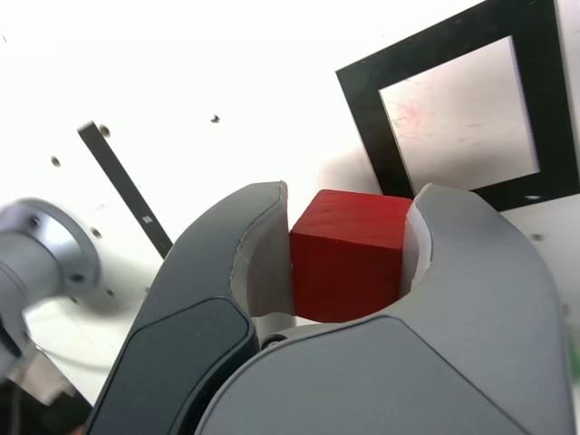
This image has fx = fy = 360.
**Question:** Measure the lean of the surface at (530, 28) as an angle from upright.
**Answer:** approx. 90°

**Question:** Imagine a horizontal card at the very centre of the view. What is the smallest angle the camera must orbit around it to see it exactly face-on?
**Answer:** approx. 33°

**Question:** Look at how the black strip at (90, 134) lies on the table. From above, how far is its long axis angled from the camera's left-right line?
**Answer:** approx. 63°

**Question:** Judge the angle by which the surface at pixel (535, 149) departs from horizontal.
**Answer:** approx. 0°

